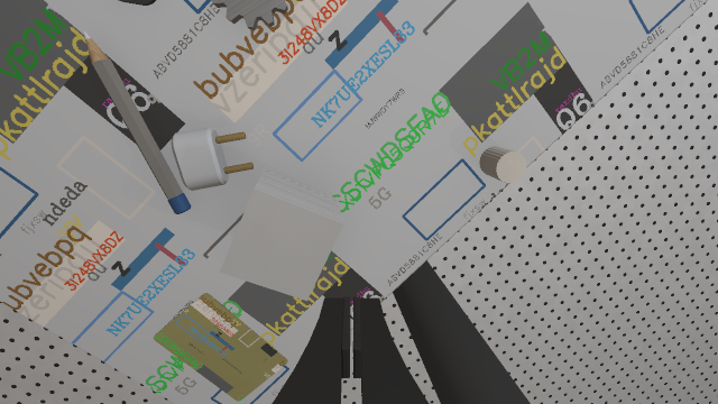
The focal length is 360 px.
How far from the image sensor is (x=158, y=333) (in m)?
0.26

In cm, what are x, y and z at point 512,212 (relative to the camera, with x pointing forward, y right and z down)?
(107.8, 46.1, 3.2)

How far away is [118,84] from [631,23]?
32.8cm

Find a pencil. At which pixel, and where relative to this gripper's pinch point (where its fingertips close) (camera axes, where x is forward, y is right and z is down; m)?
(137, 127), offset (0.082, -0.127, -0.082)

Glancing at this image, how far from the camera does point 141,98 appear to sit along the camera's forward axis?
0.702 ft

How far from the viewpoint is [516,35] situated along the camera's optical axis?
0.23 m

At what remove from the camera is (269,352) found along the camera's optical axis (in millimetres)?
276

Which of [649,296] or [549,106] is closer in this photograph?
[549,106]

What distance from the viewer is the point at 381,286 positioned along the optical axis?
0.27 metres

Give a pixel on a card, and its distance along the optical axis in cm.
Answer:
(220, 347), 26.9 cm

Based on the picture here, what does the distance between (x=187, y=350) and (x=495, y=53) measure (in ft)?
0.99

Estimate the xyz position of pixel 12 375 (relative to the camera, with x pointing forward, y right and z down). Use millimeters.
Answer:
(1006, -973, 487)

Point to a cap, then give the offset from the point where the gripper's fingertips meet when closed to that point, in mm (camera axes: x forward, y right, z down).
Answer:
(503, 164), offset (106, 96, -63)

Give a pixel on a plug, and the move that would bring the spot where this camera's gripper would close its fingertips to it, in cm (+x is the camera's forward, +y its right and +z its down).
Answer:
(204, 157), offset (8.1, -8.7, -6.4)

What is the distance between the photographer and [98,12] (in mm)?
199

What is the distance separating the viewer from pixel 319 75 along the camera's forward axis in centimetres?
22.4

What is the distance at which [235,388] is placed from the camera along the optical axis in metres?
0.28

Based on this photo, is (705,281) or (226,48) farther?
(705,281)

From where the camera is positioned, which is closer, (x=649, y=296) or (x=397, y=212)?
(x=397, y=212)

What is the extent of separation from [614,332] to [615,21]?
1.40 meters

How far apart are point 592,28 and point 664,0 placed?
0.05 m
